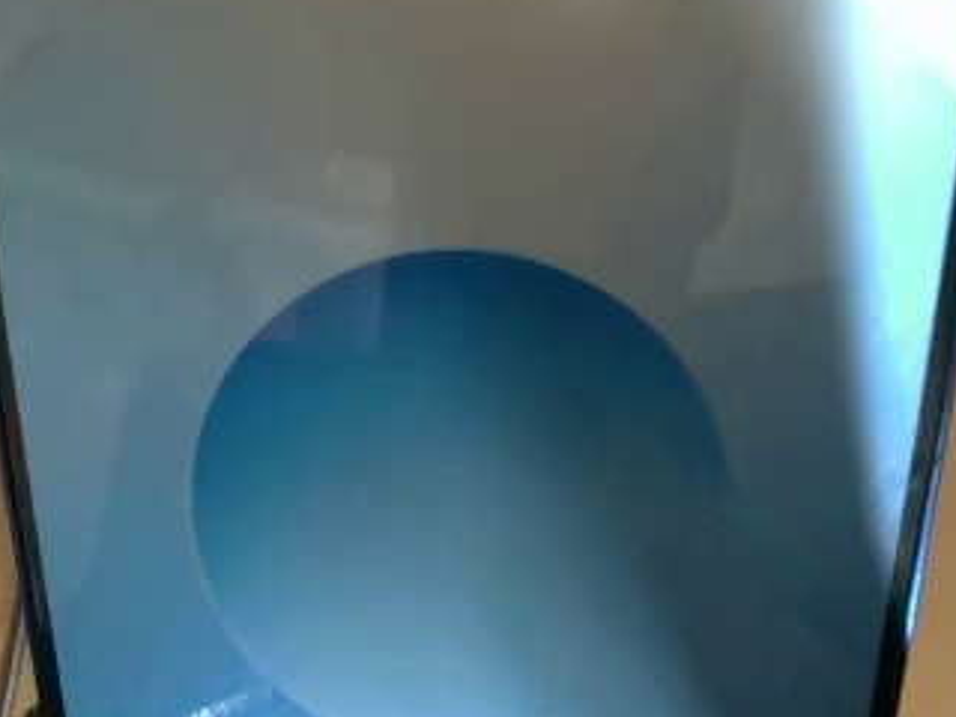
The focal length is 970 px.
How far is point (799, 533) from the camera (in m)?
0.078
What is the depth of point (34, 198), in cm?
7.3
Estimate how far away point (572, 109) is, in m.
0.070
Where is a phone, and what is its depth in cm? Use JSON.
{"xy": [473, 195], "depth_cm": 7.2}
